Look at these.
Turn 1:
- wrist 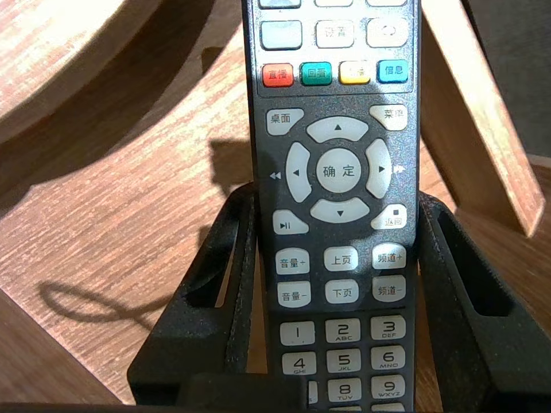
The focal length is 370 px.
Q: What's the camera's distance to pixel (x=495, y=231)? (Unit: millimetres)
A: 174 mm
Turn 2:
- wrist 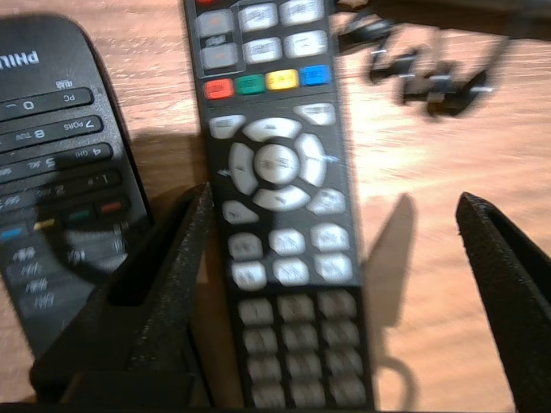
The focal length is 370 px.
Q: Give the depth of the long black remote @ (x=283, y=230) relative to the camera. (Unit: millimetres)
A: 142 mm
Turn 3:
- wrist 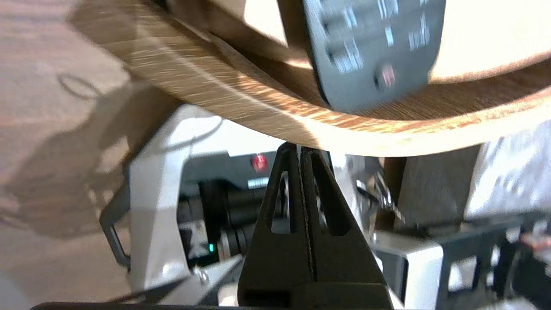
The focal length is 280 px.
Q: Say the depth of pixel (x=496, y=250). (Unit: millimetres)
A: 381 mm
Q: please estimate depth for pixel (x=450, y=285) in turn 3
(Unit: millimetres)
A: 373 mm
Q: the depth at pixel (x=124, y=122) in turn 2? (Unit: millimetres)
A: 138 mm
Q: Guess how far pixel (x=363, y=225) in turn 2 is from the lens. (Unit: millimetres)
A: 155 mm
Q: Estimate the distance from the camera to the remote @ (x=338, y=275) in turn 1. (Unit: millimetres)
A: 94 mm
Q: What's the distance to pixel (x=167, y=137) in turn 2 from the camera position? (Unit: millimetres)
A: 141 mm
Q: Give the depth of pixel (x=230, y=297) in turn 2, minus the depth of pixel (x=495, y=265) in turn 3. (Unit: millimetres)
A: -246 mm
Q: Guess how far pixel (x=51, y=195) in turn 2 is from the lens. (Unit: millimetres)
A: 128 mm
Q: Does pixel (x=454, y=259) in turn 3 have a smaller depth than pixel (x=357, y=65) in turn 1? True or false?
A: false
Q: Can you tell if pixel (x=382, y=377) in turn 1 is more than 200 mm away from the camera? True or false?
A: false
